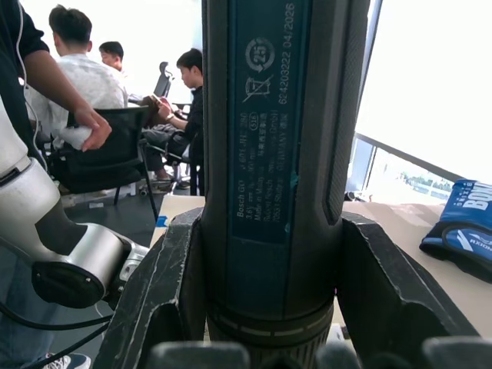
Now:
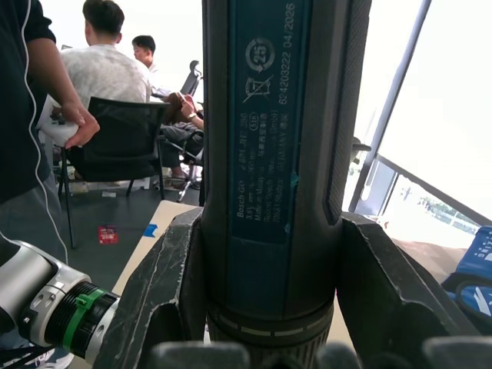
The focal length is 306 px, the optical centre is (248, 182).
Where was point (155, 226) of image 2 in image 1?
[165, 217]
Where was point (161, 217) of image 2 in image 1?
[168, 210]
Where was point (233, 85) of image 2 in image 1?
on the gripper
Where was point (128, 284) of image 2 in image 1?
on the gripper
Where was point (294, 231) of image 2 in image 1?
on the gripper
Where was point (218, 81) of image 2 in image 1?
on the gripper
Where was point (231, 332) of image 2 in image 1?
on the gripper
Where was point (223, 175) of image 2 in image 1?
on the gripper
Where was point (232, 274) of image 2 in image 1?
on the gripper
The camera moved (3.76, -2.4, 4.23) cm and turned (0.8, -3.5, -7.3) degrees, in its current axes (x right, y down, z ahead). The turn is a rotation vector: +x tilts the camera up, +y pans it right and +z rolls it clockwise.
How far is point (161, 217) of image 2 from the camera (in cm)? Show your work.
Match in image 1: (168, 210)
Lens distortion: small
Corrected for the turn = (168, 210) rotated by (-0.8, 3.5, 7.3) degrees = (184, 205)
Disparity in x = 184 - 161 = 23 px
Pixels from centre = 184 - 248 = -64 px
Depth = (focal length * move right - pixels from centre * move ahead) / disparity = (306 * 3.76 - (-64) * 4.23) / 23 = (1150.56 - (-270.72)) / 23 = 1421.28 / 23 = 61.8 cm
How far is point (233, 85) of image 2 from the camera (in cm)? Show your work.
Match in image 1: it moves with the camera, so can't triangulate
Depth by eye: about 6.2 cm
